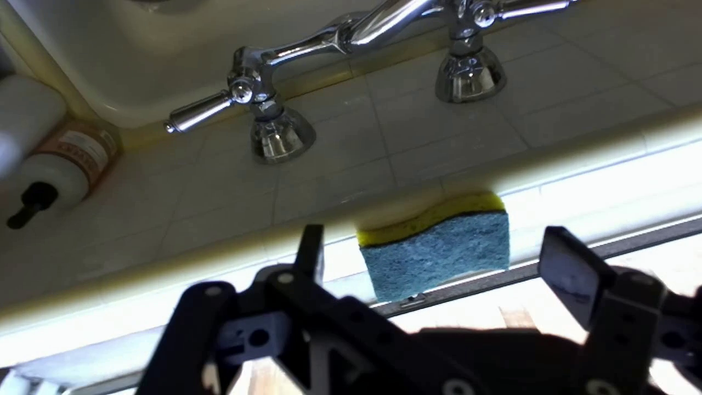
- the surface at (618, 34) or the surface at (449, 333) farther away: The surface at (618, 34)
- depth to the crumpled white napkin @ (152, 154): Crumpled white napkin not visible
- the surface at (613, 235) vs the surface at (494, 365) closest: The surface at (494, 365)
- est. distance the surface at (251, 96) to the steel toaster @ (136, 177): Not visible
- sill in view: True
